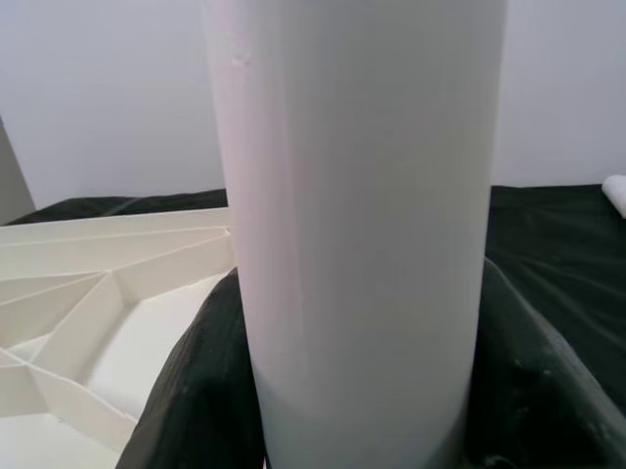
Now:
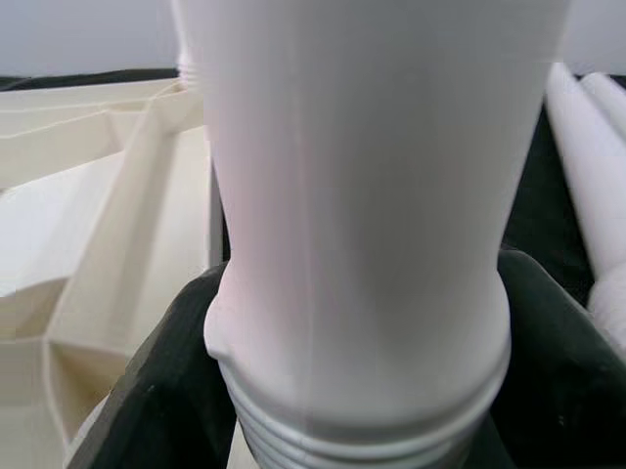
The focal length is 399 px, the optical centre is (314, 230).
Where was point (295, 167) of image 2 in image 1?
out of view
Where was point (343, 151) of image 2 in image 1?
out of view
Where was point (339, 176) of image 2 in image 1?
out of view
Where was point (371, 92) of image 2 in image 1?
out of view
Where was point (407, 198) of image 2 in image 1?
out of view
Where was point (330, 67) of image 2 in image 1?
out of view
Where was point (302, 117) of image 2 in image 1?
out of view
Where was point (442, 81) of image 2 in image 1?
out of view
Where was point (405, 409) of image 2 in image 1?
out of view
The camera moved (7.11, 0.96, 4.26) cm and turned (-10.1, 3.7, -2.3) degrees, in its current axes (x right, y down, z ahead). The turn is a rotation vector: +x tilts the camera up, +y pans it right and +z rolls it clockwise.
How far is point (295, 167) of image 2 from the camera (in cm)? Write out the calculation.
Same point in image 1: out of view, so can't triangulate
Estimated depth: about 5.1 cm
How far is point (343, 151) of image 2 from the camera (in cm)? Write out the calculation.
Same point in image 1: out of view, so can't triangulate
Estimated depth: about 4.9 cm
